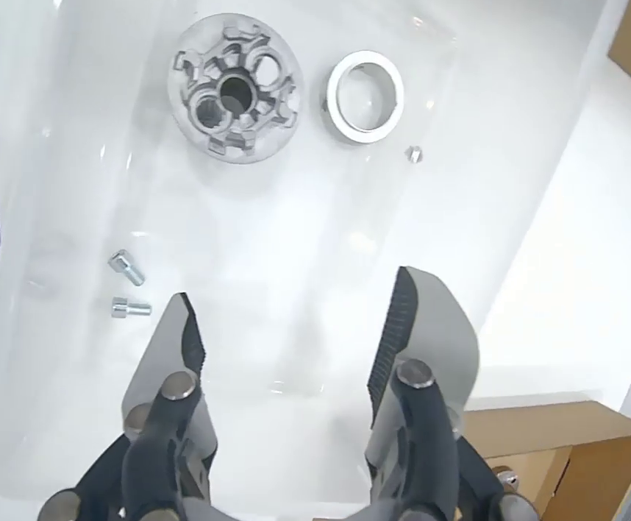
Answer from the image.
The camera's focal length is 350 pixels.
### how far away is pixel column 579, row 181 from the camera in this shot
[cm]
I'd estimate 29.8 cm.

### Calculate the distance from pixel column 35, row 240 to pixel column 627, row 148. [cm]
The distance is about 45.3 cm.

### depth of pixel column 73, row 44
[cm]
17.2 cm.

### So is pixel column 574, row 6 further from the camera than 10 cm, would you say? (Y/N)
Y

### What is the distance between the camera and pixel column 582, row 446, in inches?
Somewhere near 14.2 in.

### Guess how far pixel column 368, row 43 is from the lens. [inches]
8.5 in or so.

